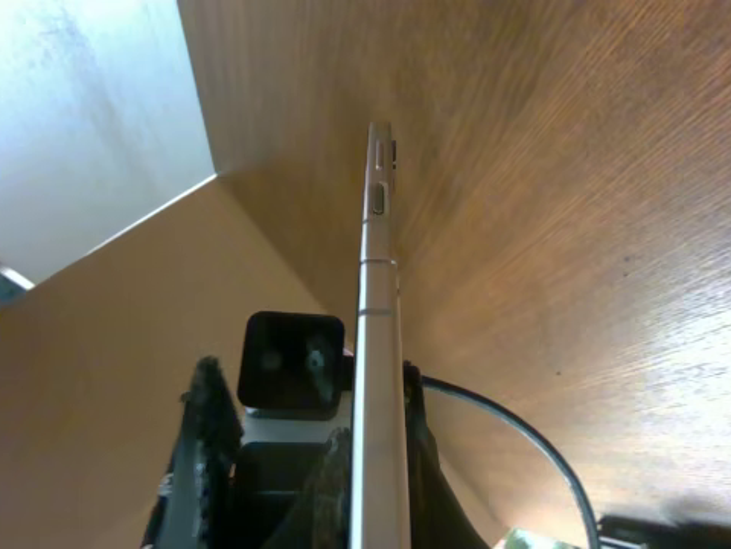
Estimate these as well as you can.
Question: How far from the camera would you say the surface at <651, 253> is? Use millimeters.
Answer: ~256 millimeters

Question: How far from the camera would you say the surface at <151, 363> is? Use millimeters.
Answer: ~833 millimeters

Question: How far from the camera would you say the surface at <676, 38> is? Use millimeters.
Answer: ~188 millimeters

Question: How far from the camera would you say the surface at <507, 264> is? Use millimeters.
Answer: ~365 millimeters

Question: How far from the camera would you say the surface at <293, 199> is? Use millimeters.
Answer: ~668 millimeters

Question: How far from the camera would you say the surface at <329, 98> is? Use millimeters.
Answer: ~436 millimeters

